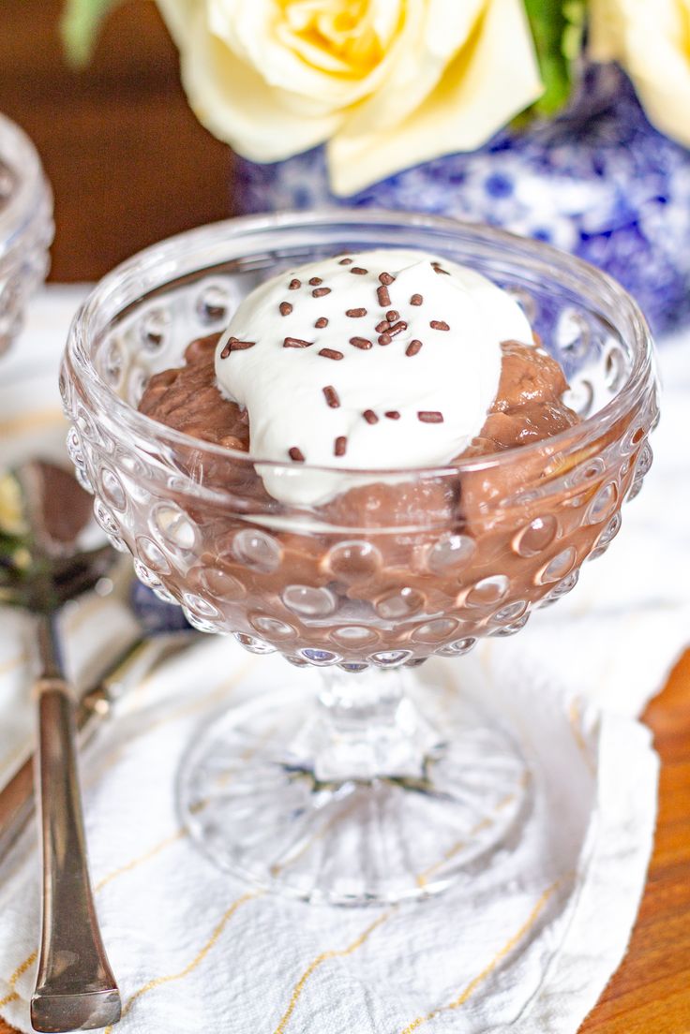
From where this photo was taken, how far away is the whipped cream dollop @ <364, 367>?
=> I'd estimate 340 mm.
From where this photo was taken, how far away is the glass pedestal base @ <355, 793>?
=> I'd estimate 410 mm.
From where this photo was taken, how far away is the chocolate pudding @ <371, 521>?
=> I'd estimate 327 mm.
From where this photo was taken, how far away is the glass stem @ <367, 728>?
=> I'd estimate 411 mm.
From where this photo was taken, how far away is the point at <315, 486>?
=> I'd estimate 327 mm.
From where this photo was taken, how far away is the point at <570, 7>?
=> I'd estimate 440 mm.
